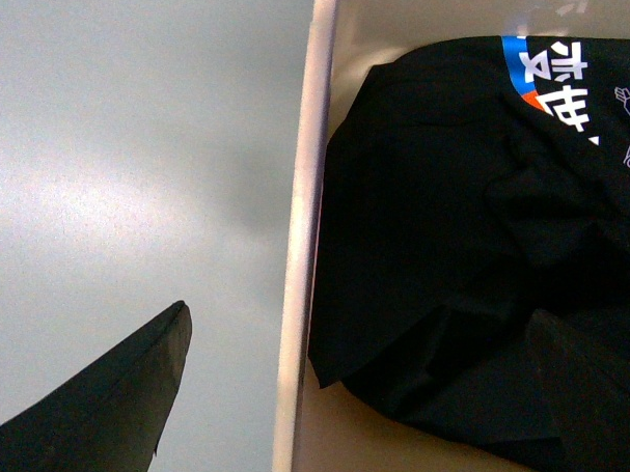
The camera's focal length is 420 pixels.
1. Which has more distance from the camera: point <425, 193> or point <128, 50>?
Point <128, 50>, it's more distant.
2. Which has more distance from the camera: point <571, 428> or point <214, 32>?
Point <214, 32>, it's more distant.
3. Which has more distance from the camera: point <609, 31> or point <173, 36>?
Point <173, 36>, it's more distant.
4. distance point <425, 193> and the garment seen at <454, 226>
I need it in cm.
~2.6 centimeters
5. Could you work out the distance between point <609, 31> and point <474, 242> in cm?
12.4 centimeters
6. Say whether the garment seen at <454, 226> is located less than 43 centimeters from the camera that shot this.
yep
